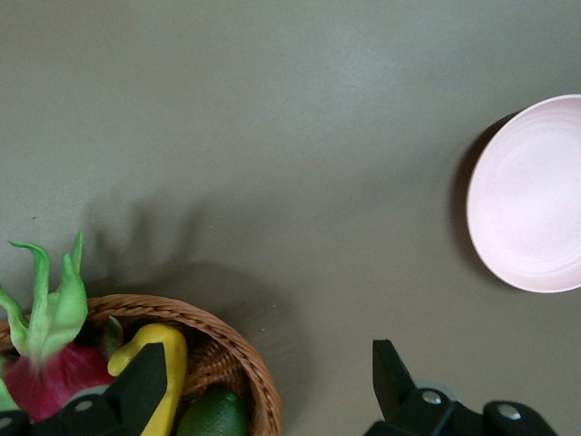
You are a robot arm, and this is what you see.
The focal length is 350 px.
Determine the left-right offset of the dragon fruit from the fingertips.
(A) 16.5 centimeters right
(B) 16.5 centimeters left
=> B
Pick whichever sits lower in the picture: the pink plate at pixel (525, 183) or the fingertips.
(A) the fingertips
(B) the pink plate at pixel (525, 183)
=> A
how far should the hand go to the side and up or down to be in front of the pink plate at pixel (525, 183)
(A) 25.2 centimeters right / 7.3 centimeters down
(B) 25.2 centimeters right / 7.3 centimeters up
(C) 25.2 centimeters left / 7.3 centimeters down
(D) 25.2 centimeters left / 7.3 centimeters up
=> B
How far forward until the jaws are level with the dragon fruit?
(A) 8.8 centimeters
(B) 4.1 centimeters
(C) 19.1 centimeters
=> A
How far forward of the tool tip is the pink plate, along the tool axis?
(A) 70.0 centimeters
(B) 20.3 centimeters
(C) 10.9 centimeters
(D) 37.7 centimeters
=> B
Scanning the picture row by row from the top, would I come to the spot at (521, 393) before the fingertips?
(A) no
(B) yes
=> A
